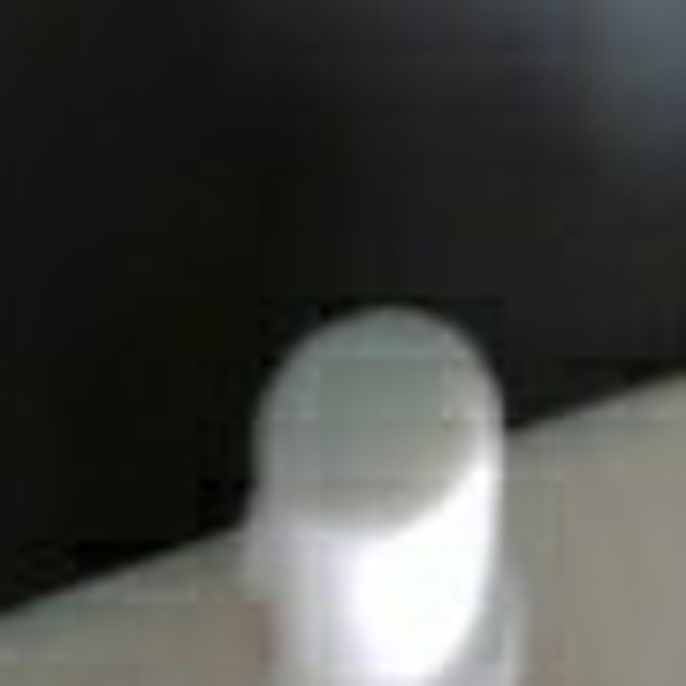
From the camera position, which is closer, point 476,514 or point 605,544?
point 476,514

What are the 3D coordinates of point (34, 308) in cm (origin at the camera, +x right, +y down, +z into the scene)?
(-3.3, -0.2, 12.6)

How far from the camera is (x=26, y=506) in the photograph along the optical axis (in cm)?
13.3

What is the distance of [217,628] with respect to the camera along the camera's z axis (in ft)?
0.43

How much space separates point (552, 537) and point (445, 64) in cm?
3.1

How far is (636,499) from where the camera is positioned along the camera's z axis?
13.8 cm

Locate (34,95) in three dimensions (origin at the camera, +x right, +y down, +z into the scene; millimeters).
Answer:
(-31, -14, 120)

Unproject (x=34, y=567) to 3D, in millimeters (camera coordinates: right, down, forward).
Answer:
(-35, 15, 135)

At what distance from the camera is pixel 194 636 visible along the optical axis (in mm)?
132

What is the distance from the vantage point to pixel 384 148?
131 mm

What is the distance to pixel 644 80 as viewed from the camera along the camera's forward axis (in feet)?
0.45

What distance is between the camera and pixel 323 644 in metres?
0.10

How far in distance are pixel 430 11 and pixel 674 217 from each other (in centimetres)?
3.4

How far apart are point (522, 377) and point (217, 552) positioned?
0.04 metres

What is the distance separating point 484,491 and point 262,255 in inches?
1.50

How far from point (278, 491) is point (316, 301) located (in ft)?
0.11

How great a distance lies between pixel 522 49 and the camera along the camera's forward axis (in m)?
0.13

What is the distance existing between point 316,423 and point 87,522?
4.2 cm

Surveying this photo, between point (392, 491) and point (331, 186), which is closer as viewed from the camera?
point (392, 491)

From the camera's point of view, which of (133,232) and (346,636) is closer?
(346,636)

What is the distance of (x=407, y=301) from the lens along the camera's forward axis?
13.7 centimetres
